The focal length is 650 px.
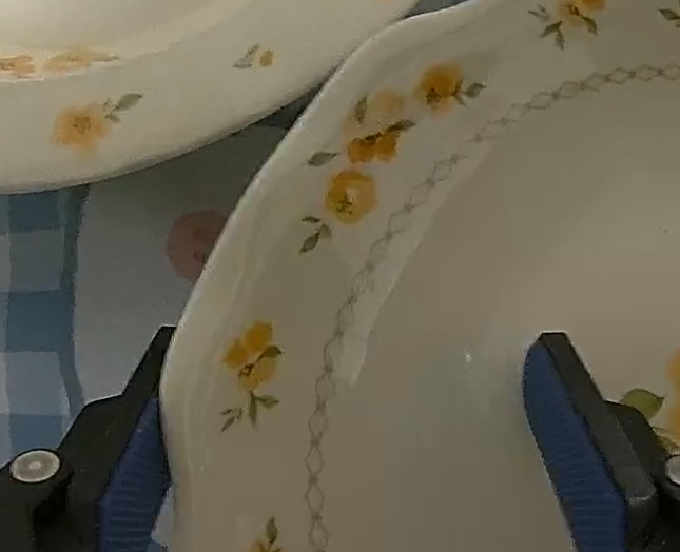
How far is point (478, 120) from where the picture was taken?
4.80 inches

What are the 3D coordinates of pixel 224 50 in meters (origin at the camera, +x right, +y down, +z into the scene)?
(-0.022, -0.042, 0.116)

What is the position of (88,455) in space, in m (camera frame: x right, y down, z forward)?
(-0.035, 0.026, 0.083)

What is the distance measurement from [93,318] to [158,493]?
58 mm

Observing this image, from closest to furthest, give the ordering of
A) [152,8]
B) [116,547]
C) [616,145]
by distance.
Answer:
[116,547], [616,145], [152,8]

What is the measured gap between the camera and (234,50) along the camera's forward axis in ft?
0.380

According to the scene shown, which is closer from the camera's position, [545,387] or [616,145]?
[545,387]

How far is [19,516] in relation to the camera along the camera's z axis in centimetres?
7.0

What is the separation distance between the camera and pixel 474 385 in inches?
4.83

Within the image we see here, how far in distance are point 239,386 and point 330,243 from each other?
2.9 cm

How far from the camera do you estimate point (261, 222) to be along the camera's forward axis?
0.105 m

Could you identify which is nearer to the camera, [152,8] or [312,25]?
[312,25]

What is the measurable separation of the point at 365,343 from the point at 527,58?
0.065m

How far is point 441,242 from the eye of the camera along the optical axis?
123 millimetres

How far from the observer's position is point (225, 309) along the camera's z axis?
10.2cm

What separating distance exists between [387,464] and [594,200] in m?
0.068

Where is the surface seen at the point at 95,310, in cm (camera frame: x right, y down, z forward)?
(-5.5, 0.9, 13.9)

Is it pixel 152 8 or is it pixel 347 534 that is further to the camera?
pixel 152 8

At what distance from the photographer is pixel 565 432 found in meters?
0.096

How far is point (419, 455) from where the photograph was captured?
118 mm

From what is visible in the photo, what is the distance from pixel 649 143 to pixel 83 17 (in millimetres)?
143

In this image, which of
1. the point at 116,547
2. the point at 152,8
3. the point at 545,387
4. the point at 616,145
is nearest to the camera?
the point at 116,547

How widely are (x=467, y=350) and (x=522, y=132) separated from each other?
4.5 centimetres
